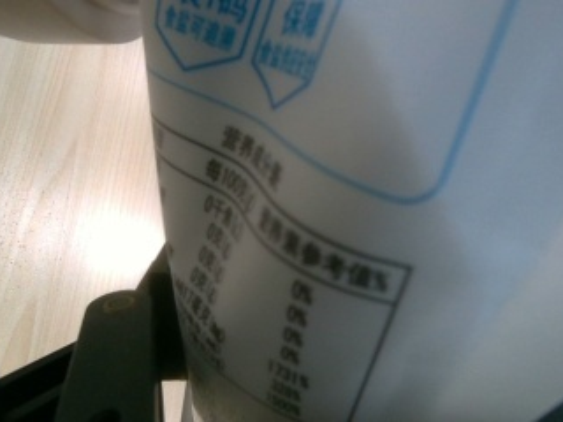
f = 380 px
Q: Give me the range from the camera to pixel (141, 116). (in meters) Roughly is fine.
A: I'd say 0.29 m.
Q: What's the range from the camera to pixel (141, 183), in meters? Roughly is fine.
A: The camera is 0.31 m from pixel (141, 183).
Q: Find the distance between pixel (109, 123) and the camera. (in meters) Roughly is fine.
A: That's 0.24 m.
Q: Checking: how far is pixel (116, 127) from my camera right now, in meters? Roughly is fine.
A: It's about 0.25 m away.
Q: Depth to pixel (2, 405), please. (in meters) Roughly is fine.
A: Looks like 0.06 m.
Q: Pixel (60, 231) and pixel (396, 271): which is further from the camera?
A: The farther one is pixel (60, 231).
